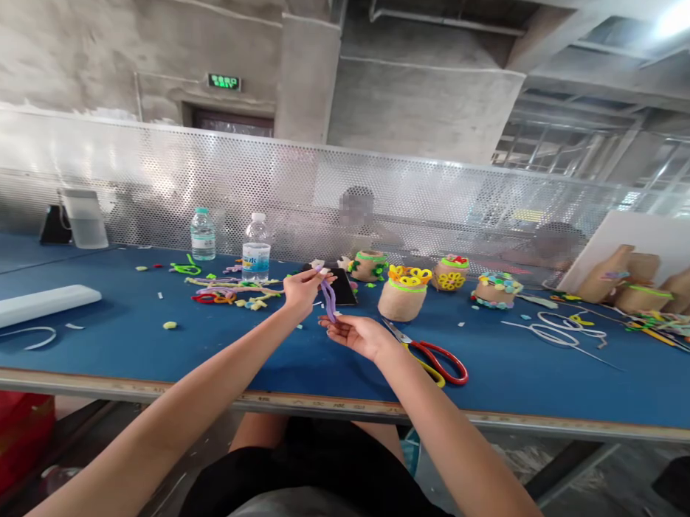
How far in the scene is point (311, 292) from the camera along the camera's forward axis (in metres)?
0.397

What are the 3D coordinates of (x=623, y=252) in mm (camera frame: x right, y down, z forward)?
(894, -25, 770)

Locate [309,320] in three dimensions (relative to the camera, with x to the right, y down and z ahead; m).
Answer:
(-0.071, 0.165, 0.463)

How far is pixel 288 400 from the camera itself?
0.295 meters

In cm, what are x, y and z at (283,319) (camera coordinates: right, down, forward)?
(-9.1, 11.8, 34.1)

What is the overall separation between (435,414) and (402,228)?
1381 mm

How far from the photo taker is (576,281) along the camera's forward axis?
886mm

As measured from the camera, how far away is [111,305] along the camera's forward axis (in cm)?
43.6

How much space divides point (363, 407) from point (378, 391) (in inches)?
1.23

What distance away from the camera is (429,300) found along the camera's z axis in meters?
0.676

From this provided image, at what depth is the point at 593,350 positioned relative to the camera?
1.681 feet

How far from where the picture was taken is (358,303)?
0.575 m

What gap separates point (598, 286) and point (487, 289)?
0.486m

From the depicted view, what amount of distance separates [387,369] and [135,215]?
100.3 centimetres

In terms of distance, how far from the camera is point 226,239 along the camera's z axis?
861 mm

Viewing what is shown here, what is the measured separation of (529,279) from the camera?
1063mm

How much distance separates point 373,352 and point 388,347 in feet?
0.084

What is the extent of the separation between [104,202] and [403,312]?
103.9cm
